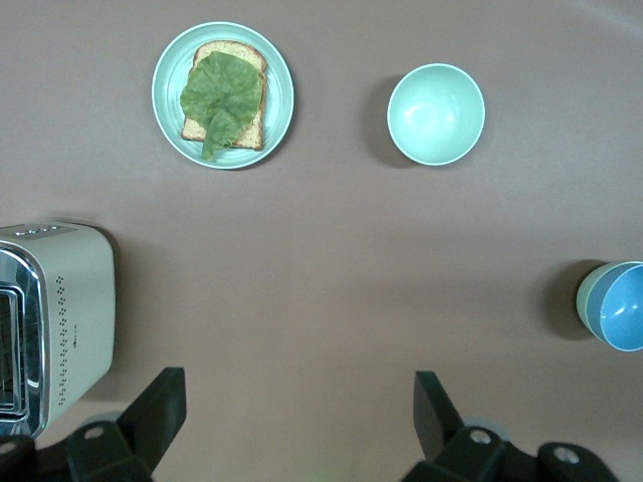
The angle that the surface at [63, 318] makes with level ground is 89 degrees.
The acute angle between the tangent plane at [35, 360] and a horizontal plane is 3 degrees.
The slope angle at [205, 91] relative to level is 1 degree.
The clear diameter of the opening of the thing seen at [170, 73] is 19.1 centimeters.
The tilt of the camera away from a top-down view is 9 degrees.
